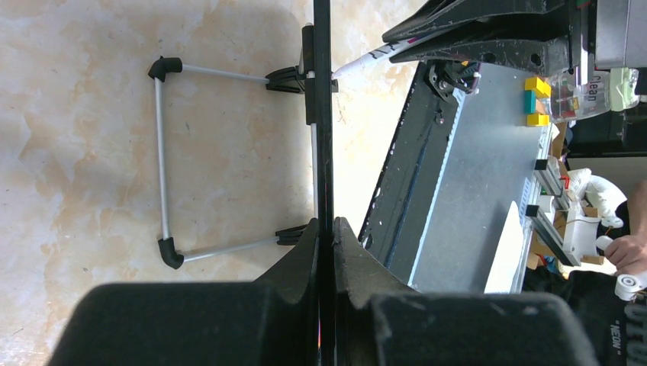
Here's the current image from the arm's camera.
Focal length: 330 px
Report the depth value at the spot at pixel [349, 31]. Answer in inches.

14.9 in

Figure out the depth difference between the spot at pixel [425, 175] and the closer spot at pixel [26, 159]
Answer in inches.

11.4 in

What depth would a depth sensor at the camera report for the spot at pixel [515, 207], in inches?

28.4 in

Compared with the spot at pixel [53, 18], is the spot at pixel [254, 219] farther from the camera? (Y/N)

Y

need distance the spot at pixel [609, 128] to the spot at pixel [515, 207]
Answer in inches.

164.2 in

